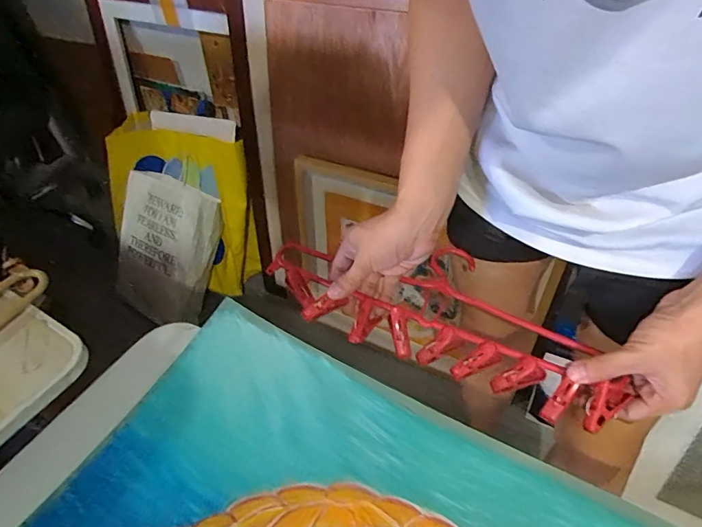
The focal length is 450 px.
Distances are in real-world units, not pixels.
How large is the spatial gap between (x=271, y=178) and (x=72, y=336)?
77.9cm

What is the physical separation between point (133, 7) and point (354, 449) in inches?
55.66

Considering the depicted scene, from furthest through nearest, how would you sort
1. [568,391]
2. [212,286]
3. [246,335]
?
[212,286] > [246,335] > [568,391]

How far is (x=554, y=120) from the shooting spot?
11.14 inches

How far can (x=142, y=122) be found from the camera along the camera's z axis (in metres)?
1.359

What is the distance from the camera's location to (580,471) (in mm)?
540

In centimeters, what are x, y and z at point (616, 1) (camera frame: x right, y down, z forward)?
(12.1, -11.9, 20.6)

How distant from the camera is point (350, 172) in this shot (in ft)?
3.227

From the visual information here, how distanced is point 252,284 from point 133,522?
1034mm

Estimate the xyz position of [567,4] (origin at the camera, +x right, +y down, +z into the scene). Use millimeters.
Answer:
(104, -124, 217)

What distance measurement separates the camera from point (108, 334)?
4.092ft

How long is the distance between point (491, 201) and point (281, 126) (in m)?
0.655

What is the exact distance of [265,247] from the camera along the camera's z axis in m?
1.336

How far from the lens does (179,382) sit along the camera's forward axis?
45.3 cm

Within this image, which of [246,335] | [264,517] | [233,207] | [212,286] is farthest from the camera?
[212,286]

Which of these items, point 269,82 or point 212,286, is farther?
point 212,286

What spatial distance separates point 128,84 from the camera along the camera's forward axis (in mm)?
1371

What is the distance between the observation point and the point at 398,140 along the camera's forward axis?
3.314 feet

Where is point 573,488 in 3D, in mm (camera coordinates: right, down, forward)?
(182, 184, 370)

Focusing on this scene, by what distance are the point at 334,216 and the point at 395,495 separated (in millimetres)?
756

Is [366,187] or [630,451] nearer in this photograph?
[630,451]

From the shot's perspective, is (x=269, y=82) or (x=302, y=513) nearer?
(x=302, y=513)

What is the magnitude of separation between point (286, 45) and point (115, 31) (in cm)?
69.9
